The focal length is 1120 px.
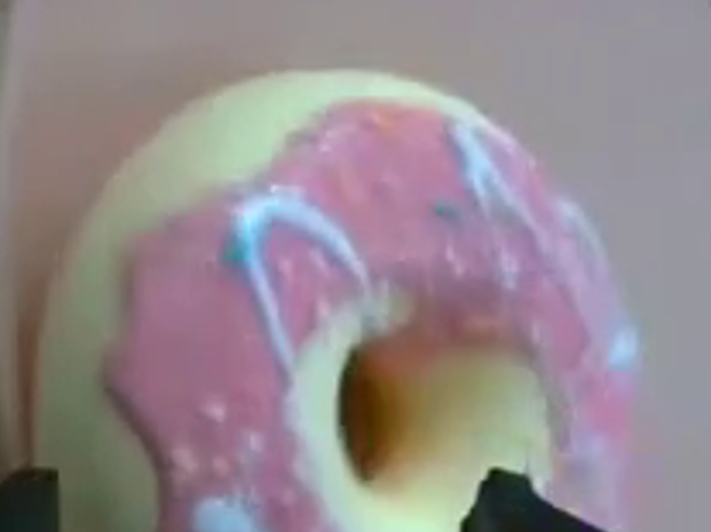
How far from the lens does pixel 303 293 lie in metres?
0.125

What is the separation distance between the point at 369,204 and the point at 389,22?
0.151 feet

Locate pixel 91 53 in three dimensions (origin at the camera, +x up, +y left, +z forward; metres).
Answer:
(0.028, 0.034, 0.143)

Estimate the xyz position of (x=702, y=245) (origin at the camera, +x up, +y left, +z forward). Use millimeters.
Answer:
(3, -58, 203)

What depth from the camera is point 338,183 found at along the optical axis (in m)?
0.131

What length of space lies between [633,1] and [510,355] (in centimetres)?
7.6

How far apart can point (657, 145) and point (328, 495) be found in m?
0.100

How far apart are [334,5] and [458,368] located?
5.6 cm

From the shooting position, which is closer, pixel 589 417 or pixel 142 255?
pixel 142 255

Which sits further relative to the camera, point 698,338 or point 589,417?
point 698,338

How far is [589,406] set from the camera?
149mm

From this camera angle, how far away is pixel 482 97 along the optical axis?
0.178 m

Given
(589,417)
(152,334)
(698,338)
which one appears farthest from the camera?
(698,338)

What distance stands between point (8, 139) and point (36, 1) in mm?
17

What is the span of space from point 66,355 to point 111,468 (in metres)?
0.015

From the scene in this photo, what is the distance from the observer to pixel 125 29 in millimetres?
146

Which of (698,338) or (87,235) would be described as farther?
(698,338)

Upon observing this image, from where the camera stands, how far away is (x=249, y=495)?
118 mm

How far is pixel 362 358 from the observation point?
14.8 centimetres

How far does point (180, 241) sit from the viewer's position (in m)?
0.121

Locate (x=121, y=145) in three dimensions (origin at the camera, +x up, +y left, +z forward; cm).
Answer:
(1.6, 3.2, 14.9)

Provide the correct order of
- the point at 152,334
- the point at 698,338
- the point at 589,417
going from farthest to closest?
the point at 698,338 → the point at 589,417 → the point at 152,334

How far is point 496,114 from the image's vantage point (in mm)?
180
